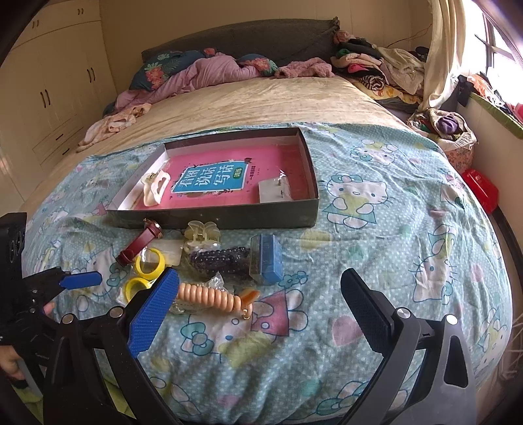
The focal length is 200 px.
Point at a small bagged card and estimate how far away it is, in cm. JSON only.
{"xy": [273, 191], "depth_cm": 26.4}
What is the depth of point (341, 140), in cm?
38.6
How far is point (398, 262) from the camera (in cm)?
17.6
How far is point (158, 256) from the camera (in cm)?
20.2
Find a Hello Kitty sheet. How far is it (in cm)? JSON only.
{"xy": [376, 229], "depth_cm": 21.1}
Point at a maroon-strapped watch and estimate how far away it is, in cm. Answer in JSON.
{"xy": [139, 243], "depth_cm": 19.9}
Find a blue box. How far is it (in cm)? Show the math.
Position in the image: (266, 258)
Endpoints: (266, 234), (266, 284)
Apparent span = 284 - 234 = 50 px
Physical span ≈ 4.9 cm
Depth = focal length × physical span / apparent span = 200 × 4.9 / 50 = 19.6 cm
